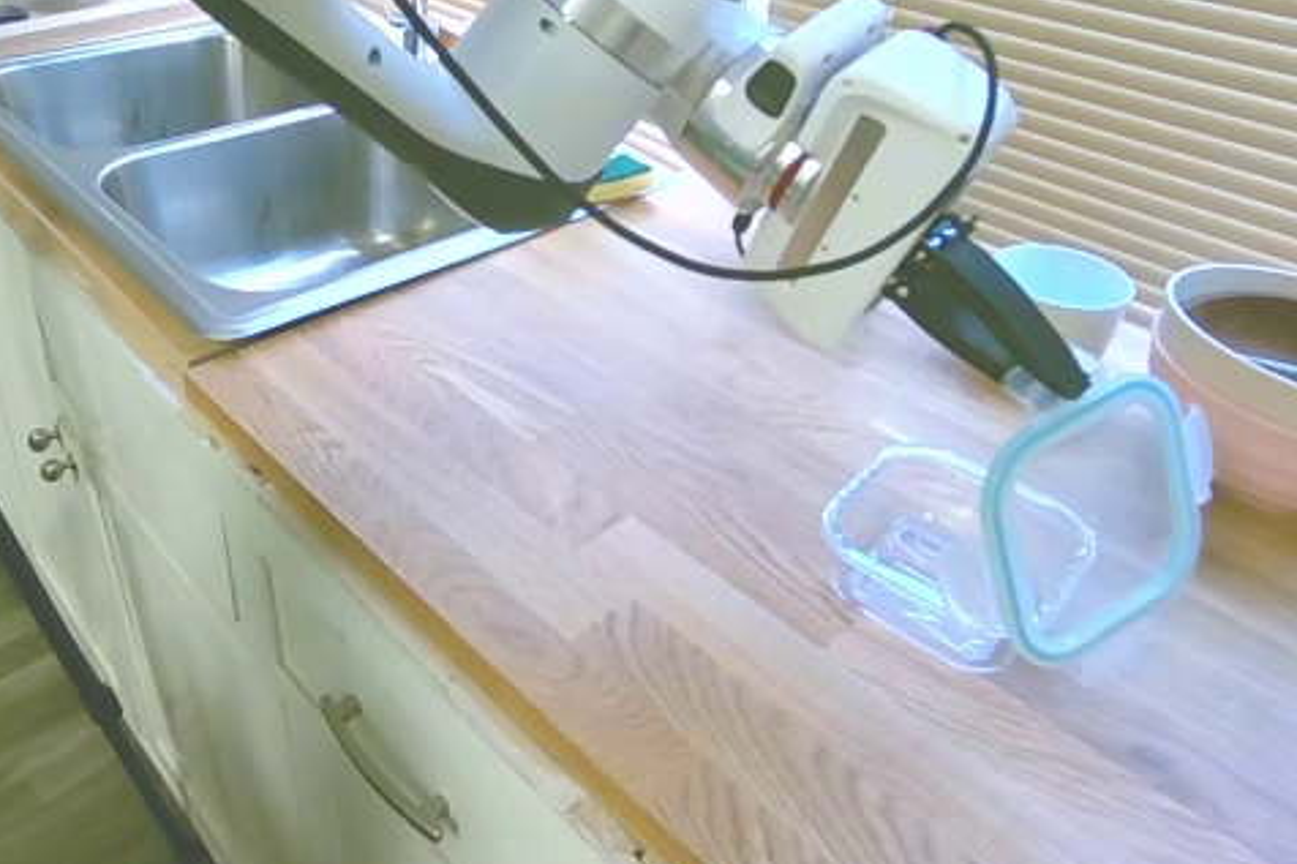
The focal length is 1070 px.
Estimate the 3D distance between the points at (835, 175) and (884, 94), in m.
0.07
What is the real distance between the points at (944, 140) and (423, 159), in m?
0.23
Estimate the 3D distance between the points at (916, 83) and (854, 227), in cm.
9.6
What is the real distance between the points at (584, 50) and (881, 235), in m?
0.17
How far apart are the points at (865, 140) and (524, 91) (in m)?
0.16
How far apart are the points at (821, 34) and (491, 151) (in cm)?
15.8
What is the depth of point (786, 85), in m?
0.49
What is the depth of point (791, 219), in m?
0.57
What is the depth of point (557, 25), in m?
0.48
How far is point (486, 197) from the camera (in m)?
0.50
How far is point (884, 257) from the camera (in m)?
0.53
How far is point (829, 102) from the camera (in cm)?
49.1
